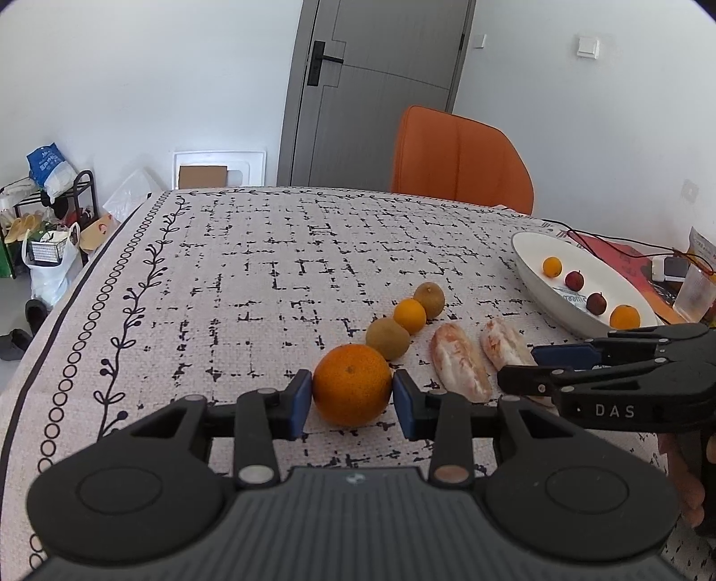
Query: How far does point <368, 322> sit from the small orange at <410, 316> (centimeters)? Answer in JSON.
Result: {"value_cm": 2.9}
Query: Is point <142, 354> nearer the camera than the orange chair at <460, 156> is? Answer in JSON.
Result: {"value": true}
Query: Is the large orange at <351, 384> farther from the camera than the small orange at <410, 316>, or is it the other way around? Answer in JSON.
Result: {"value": "small orange"}
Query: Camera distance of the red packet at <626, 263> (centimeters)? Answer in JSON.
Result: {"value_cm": 56.7}
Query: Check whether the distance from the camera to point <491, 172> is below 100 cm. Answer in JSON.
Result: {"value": true}
